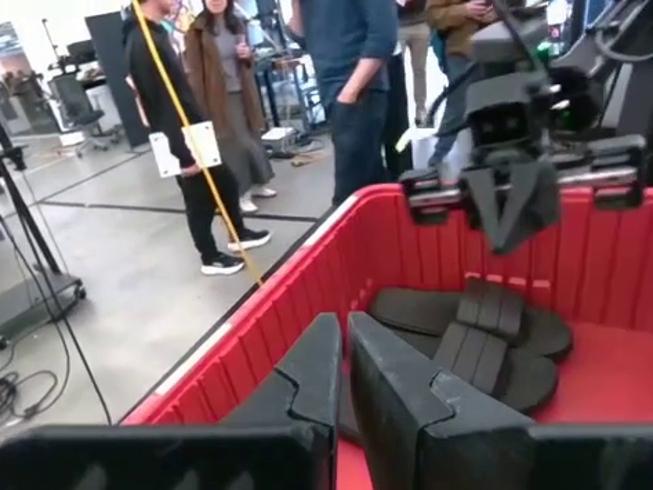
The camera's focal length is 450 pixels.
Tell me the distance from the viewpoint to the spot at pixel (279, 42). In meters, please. 4.295
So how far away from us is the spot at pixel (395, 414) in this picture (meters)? 0.071
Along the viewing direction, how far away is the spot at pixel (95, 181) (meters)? 4.699
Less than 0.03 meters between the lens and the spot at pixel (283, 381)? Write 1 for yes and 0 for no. 0
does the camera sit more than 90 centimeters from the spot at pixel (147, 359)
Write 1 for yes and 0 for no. 1
